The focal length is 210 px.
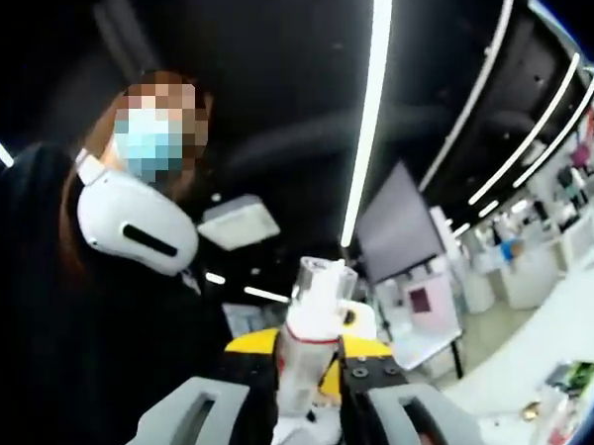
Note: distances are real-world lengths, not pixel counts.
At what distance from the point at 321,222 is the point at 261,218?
4.705ft

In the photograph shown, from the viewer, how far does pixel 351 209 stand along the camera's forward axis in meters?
3.202

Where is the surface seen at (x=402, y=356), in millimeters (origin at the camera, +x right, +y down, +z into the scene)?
(378, 481, 576)

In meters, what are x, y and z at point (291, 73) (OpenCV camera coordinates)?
(-0.074, -1.459, 1.677)

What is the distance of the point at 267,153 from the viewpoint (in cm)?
227.6

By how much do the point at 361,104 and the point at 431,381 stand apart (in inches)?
120.23

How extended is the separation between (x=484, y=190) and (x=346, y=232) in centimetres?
390.2

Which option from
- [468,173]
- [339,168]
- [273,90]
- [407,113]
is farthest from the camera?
[468,173]

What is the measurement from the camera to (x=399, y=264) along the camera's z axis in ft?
2.545

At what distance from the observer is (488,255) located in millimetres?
2131

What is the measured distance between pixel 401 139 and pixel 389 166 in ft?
1.796

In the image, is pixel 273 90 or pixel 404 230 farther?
pixel 273 90

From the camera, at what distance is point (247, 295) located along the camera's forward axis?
568.0cm

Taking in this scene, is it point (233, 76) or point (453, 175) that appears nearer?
point (233, 76)

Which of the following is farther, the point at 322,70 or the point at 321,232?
the point at 321,232

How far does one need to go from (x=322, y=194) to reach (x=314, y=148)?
911 millimetres

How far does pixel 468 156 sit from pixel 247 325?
259.95 inches

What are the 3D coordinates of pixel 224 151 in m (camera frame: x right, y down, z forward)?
(-0.809, -0.792, 2.148)

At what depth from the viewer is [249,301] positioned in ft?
18.367

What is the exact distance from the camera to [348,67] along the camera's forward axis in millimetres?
1663

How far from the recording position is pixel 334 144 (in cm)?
237.0

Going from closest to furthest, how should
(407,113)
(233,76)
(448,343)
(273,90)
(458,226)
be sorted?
(448,343) → (233,76) → (273,90) → (407,113) → (458,226)

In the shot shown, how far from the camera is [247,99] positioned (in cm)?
182.3
